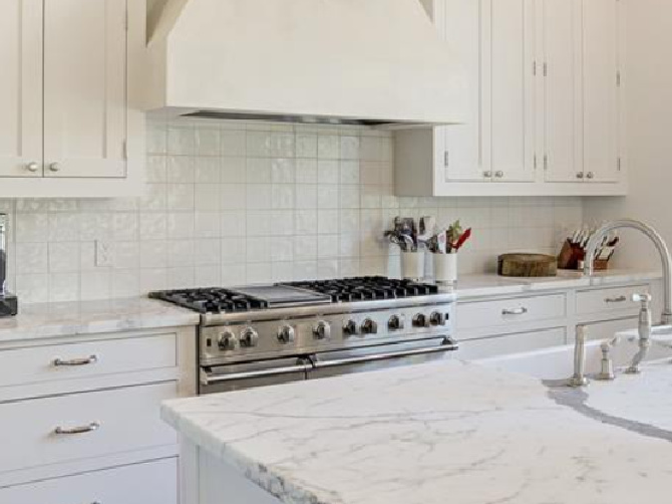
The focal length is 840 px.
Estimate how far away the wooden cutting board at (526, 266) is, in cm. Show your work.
Edge pixels: (496, 265), (557, 265)
Real size ~ 31.5 cm
Size in the image = 557 - 496 = 61 px
Distance from the camera = focal length * real size / size in the image = 840 * 31.5 / 61 = 433.8 cm
